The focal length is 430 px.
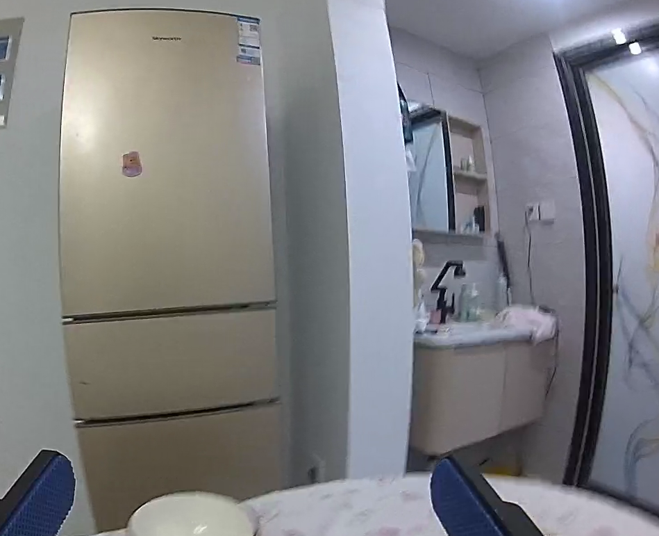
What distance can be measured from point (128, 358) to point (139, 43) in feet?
2.592

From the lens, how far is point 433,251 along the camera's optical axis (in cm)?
194.3

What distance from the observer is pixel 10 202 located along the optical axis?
1145 mm

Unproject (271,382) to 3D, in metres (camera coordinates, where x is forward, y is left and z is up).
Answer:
(1.031, 0.141, -0.283)

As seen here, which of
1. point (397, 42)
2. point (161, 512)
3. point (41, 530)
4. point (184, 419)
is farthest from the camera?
point (397, 42)

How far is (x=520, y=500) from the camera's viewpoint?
48.8 cm

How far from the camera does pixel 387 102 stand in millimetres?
1329

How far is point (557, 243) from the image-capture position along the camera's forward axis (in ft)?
6.108

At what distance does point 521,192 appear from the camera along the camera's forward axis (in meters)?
2.054

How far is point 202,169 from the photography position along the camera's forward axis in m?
0.971

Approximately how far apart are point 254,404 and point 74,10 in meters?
1.618

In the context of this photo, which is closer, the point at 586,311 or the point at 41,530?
the point at 41,530

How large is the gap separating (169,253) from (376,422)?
806mm

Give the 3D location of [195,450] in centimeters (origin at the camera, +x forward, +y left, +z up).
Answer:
(92.5, 31.6, -43.7)

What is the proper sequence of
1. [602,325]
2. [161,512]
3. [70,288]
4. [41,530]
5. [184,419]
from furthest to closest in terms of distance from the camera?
[602,325] → [184,419] → [70,288] → [161,512] → [41,530]

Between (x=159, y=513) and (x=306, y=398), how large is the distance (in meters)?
1.176

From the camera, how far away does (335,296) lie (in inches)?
51.47

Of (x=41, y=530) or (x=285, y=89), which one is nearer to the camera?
(x=41, y=530)

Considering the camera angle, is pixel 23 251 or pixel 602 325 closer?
pixel 23 251

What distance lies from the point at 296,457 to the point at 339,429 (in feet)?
1.254

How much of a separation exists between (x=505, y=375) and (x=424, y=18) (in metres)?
1.708

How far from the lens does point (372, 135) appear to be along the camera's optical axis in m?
1.292

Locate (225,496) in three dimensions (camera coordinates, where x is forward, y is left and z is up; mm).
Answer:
(954, 252, -579)
